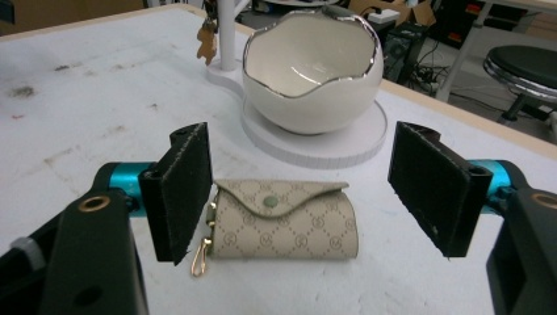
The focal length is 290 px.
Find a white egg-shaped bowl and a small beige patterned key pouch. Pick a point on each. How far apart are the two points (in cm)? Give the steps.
White egg-shaped bowl: at (309, 72), depth: about 32.5 cm
Small beige patterned key pouch: at (285, 221), depth: about 19.9 cm
Difference in the image plane: about 14.4 cm
Depth difference = 32.5 - 19.9 = 12.6 cm
Distance = sqrt(difference in the image plane^2 + depth difference^2) = sqrt(14.4^2 + 12.6^2) = 19.1 cm
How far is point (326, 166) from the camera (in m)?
0.274
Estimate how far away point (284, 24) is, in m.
0.303
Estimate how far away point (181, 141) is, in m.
0.092
